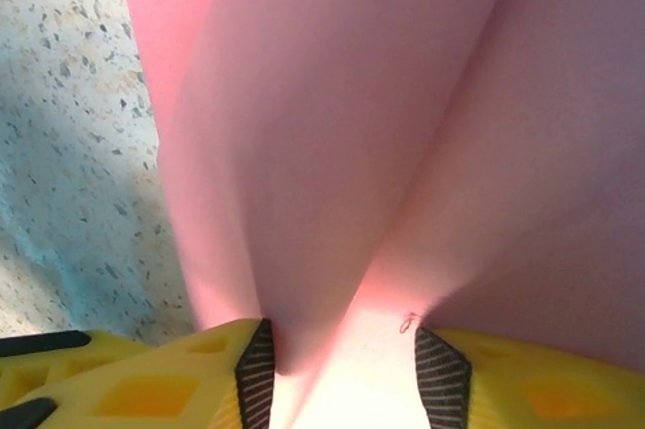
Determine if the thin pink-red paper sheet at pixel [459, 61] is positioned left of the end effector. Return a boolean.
False
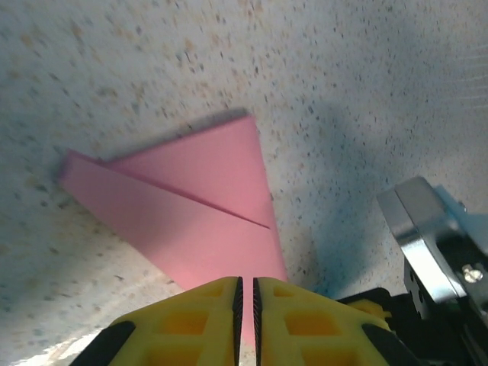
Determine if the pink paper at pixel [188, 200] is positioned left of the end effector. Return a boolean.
True
